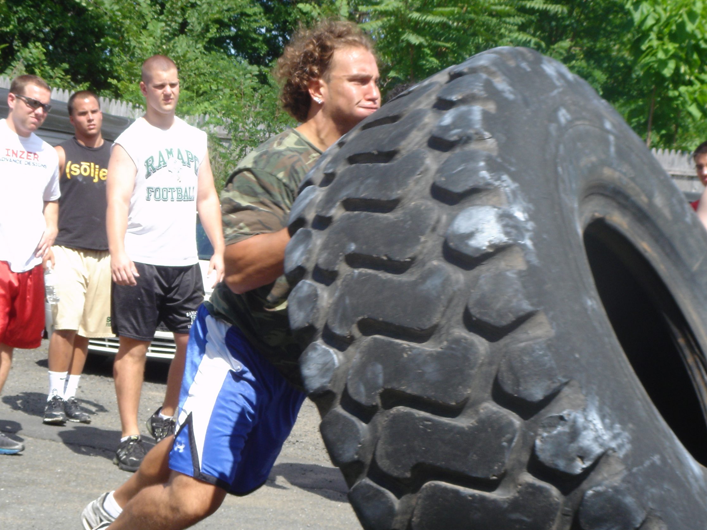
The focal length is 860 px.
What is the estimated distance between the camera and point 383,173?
1714 mm

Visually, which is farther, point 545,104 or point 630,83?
point 630,83

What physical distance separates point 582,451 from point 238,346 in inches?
53.8

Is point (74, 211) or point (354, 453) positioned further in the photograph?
point (74, 211)

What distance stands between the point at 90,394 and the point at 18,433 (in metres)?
1.29

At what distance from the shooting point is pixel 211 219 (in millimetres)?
4886

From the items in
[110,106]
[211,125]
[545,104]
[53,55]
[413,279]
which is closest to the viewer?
[413,279]

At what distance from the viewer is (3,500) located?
3810 millimetres

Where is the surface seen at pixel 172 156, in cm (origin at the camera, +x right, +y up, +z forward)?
(-102, 61, 479)

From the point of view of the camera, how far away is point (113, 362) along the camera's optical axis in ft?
25.3

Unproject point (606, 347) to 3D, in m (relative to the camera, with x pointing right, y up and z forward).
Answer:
(0.45, -0.15, 1.53)

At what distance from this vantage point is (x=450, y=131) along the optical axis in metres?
1.68

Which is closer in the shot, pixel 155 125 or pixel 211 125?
pixel 155 125

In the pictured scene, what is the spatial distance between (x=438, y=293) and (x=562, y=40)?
15752 millimetres

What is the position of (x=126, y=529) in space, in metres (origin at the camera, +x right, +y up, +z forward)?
(-0.72, -0.84, 2.71)

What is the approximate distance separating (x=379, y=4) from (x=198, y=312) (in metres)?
11.6

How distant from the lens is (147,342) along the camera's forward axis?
475cm

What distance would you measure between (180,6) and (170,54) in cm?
271

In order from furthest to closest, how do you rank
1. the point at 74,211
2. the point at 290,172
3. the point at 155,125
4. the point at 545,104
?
the point at 74,211 → the point at 155,125 → the point at 290,172 → the point at 545,104

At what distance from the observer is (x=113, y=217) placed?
456 centimetres

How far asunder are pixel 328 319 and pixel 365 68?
136cm

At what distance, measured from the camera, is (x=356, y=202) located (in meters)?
1.72

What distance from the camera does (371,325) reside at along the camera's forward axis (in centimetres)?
158
